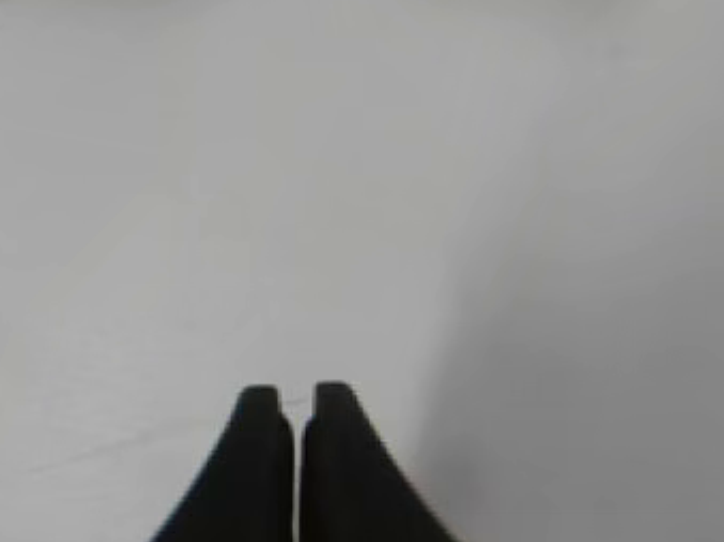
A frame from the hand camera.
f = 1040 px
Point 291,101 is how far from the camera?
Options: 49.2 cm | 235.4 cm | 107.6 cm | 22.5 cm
22.5 cm

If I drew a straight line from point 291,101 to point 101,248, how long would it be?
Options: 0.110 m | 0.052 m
0.052 m

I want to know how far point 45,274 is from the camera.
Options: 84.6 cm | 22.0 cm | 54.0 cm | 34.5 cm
22.0 cm

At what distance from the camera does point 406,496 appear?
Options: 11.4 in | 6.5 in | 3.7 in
3.7 in

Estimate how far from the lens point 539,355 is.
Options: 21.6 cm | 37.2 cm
21.6 cm

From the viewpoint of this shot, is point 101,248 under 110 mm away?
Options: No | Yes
No

